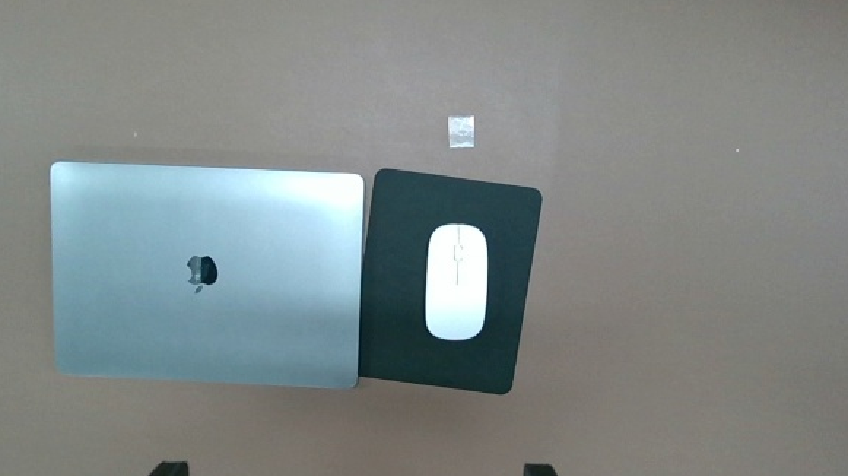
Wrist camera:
Operator: Which way in the image should the silver laptop at column 199, row 272 be dragged so it ends up nearer the white mouse at column 457, row 250, right or left?
Robot: Right.
Operator: Looking at this photo's reflection in a mirror, which side of the picture is the silver laptop at column 199, row 272 on, left or right?
Robot: Right.
Operator: If a gripper carried one of them right in front of its camera, which would leave less of the scene visible, the silver laptop at column 199, row 272 or the white mouse at column 457, row 250?
Robot: The silver laptop.
Operator: For a product photo, which of the silver laptop at column 199, row 272 or the white mouse at column 457, row 250 would need the bigger light tent?
Robot: The silver laptop.
